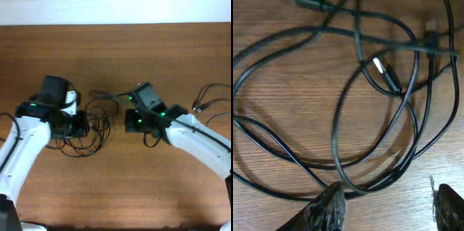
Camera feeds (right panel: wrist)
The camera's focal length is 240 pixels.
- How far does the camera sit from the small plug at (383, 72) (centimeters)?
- 18.1 cm.
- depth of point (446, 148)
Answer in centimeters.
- 20.5 cm.
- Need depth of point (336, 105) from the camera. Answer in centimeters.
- 18.5 cm.
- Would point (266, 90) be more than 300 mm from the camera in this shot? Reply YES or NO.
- NO.
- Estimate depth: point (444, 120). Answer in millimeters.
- 198 mm.
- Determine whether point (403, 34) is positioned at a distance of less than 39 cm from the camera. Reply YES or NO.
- YES.
